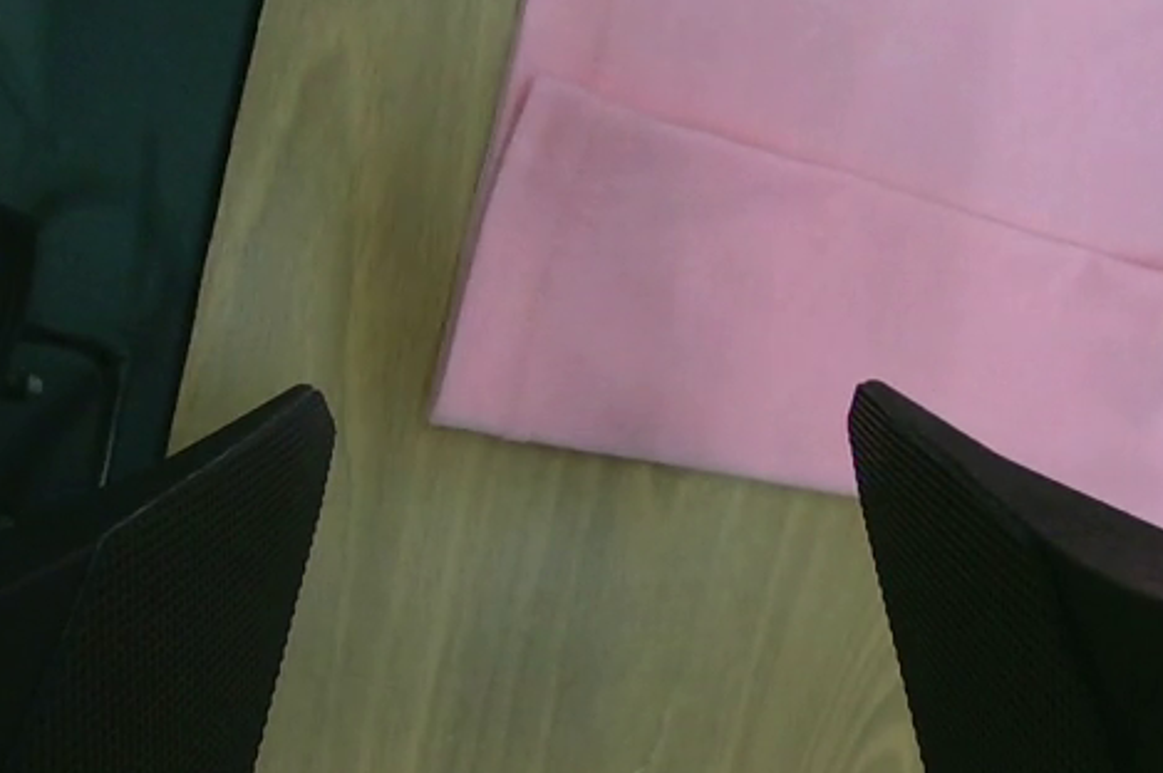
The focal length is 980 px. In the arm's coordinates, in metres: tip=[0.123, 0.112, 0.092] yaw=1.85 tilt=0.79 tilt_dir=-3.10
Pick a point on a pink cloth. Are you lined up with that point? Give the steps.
Pink cloth: at (866, 105)
Where the gripper would land if it went straight down: (524, 333)
Error right in the picture ~ 0.083 m
Error up in the picture ~ 0.050 m
Picture right, in the arm's axes = (cos(yaw), sin(yaw)) = (cos(1.85), sin(1.85)) = (-0.276, 0.961)
Picture up, in the arm's axes = (-sin(yaw), cos(yaw)) = (-0.961, -0.276)
Move = error right * picture right + error up * picture up = 0.083 * (-0.276, 0.961) + 0.050 * (-0.961, -0.276) = (-0.071, 0.066) m
Goal = tip + move = (0.123, 0.112) + (-0.071, 0.066) = (0.052, 0.178) m
Length of the move = sqrt((-0.071)**2 + 0.066**2) = 0.097 m
Lined up (within 0.02 m)? 0.097 >= 0.02, so no
